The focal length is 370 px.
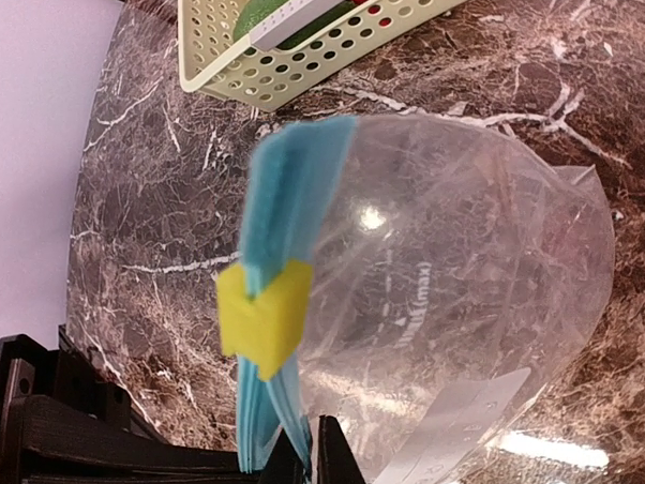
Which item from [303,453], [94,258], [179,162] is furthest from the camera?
[94,258]

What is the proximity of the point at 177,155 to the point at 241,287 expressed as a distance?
13.47 inches

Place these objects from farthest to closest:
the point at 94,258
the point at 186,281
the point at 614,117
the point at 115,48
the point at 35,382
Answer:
the point at 115,48, the point at 94,258, the point at 186,281, the point at 614,117, the point at 35,382

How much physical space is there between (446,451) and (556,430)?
0.070 metres

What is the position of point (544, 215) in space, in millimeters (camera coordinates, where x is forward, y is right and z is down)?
(177, 122, -15)

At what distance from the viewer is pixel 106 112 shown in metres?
0.511

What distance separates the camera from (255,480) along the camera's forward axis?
0.089 metres

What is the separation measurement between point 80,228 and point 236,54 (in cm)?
50.6

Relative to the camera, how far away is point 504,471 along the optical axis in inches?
6.42

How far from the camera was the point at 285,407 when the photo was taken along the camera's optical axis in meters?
0.070

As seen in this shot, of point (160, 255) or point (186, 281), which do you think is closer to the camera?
point (186, 281)

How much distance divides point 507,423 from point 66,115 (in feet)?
2.585

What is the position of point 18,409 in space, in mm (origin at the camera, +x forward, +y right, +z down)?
(82, -99, 55)

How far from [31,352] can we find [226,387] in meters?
0.203

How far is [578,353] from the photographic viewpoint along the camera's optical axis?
15.1cm

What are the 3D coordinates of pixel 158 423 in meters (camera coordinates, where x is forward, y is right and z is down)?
(0.357, -0.187, 0.208)

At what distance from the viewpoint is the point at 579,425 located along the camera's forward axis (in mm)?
144

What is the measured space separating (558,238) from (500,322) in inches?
2.26

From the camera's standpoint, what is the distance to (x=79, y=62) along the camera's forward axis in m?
0.561

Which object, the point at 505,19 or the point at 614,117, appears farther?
the point at 505,19

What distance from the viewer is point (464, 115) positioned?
0.641 feet

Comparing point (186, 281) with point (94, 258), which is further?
point (94, 258)

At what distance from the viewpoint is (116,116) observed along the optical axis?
18.85 inches
